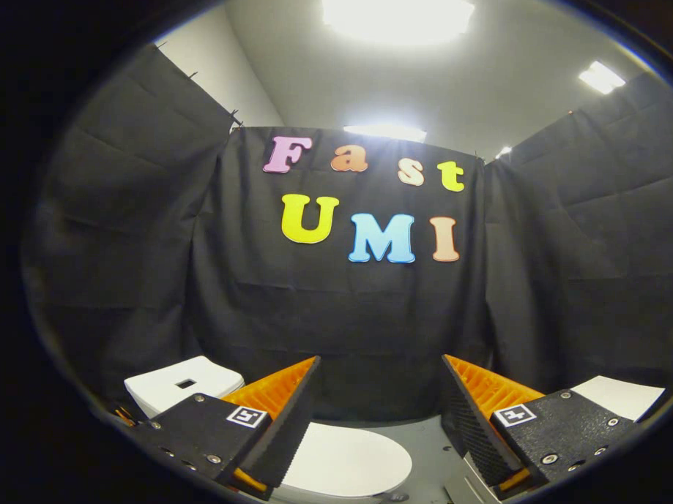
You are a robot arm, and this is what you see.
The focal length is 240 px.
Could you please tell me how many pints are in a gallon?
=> There are eight pints in a gallon.
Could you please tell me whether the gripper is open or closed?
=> It is open.
Depth estimate for the spot at pixel column 526, row 301, please. [centimetres] Digits only.
=> 75.0
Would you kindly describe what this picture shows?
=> A wide-angle view shows a gripper with two orange and black fingers above a pale surface with a white round object, surrounded by black cloth with colourful letters on it.
Measure how far the spot at pixel column 271, row 298 and the spot at pixel column 272, row 298 are from each other. [centimetres] Digits only.
=> 0.4
please estimate depth for the black cloth wall at column 367, row 315
[centimetres] Digits only.
=> 112.5
Compute the depth of the spot at pixel column 271, row 298 in camera coordinates. [centimetres] Digits only.
=> 114.7
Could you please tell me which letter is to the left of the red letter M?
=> The M is blue; U is to its left.
